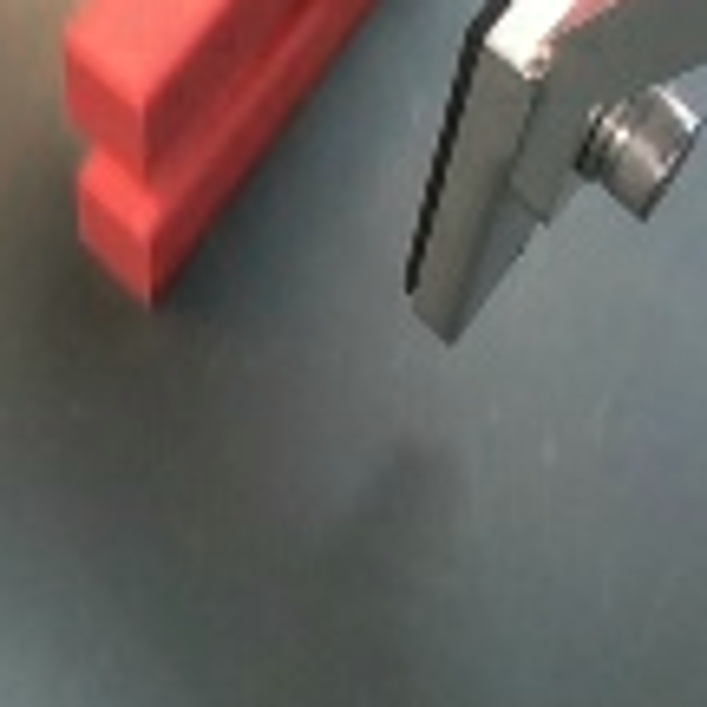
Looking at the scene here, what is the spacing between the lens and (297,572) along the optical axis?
0.154 m

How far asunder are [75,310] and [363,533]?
0.174 ft

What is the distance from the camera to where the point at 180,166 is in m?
0.155

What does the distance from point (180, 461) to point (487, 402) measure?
0.160ft

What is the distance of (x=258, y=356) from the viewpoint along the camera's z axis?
0.543ft

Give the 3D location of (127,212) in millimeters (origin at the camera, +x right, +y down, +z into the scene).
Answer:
(-34, -16, 152)

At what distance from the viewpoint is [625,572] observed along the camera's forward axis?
6.34 inches

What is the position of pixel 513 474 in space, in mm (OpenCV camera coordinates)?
(23, 13, 164)

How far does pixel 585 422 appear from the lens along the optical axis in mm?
169

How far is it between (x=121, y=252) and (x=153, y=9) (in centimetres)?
3.4

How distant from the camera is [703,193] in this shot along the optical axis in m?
0.189

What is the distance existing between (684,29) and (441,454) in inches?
2.96

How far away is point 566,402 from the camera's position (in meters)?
0.170

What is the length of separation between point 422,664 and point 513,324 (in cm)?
4.6

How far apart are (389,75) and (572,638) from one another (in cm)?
8.0

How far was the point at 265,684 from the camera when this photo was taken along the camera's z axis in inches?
5.79

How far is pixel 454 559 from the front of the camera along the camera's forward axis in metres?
0.158

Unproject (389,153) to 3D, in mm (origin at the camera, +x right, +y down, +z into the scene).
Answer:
(6, -27, 184)
